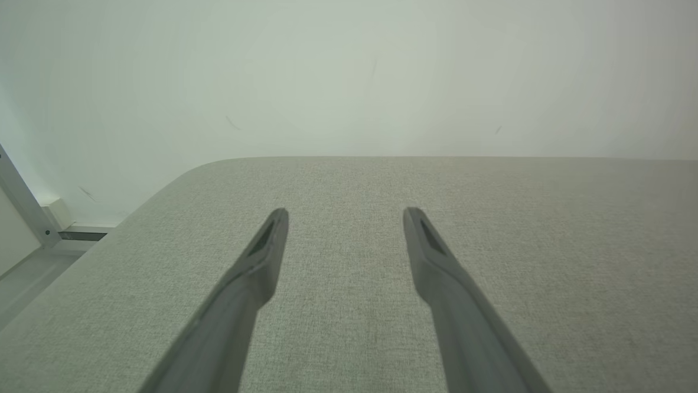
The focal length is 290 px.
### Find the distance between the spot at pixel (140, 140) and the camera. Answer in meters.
about 0.686 meters

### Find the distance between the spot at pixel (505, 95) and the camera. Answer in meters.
about 0.605 meters

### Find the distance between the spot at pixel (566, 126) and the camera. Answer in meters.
about 0.625 meters

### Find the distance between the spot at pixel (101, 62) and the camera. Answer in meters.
about 0.605 meters

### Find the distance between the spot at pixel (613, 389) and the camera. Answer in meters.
about 0.168 meters

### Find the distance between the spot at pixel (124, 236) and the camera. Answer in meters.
about 0.323 meters

